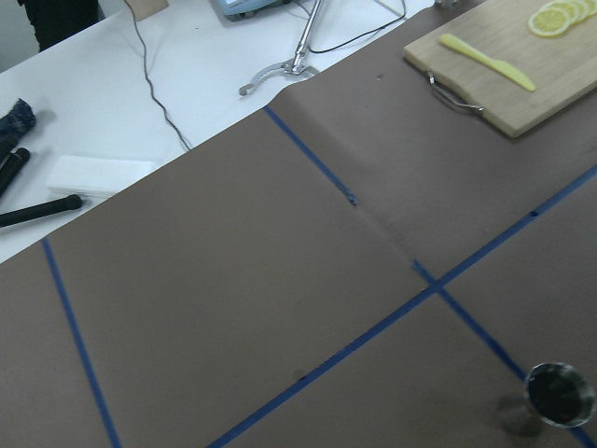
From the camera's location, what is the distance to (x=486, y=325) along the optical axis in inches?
18.80

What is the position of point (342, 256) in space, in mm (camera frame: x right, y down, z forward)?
(55, 37, 545)

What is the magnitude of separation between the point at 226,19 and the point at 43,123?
46.8 centimetres

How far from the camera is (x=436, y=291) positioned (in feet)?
1.66

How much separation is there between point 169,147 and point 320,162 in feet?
1.12

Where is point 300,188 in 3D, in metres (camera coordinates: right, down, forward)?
(0.003, -0.054, 0.608)

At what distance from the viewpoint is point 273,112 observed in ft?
2.26

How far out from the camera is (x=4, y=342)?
1.779ft

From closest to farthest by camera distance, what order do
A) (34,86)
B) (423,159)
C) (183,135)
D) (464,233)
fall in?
(464,233) < (423,159) < (183,135) < (34,86)

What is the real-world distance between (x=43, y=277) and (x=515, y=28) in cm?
79.3

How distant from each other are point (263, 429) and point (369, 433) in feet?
0.36

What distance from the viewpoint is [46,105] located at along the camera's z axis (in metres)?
0.94

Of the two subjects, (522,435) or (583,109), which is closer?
(522,435)

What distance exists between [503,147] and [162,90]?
67.5 centimetres

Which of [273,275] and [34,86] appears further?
[34,86]

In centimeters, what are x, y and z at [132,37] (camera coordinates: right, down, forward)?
(-39.4, -44.7, 102.6)

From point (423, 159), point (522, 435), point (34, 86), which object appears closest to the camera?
point (522, 435)

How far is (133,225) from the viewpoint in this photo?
61.0cm

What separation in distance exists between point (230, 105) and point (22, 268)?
0.47m

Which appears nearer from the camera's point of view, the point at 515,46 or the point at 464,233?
the point at 464,233

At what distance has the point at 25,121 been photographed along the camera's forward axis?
87.9cm

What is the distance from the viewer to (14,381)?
0.51 metres

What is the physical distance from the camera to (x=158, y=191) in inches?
25.07
